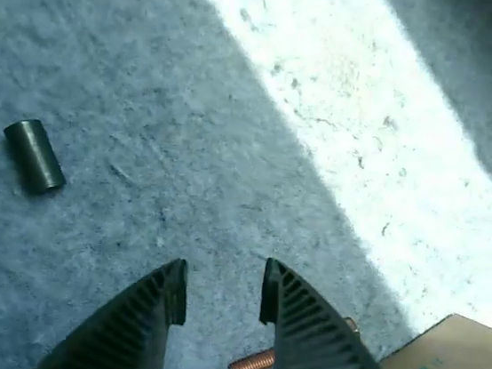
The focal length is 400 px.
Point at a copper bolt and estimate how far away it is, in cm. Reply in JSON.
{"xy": [254, 365], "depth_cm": 22.1}
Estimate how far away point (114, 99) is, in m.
0.211
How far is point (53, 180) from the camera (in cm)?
19.5
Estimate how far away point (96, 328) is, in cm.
9.3
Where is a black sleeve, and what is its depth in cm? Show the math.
Position in the image: (35, 156)
Edge pixels: (20, 121), (48, 190)
Span in pixels = √((48 - 20)² + (190 - 121)²) = 74 px
Real span ≈ 3.5 cm
Distance from the camera = focal length × real span / span in pixels = 400 × 3.5 / 74 = 18.9 cm
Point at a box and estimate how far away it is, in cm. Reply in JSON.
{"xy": [448, 358], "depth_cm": 21.6}
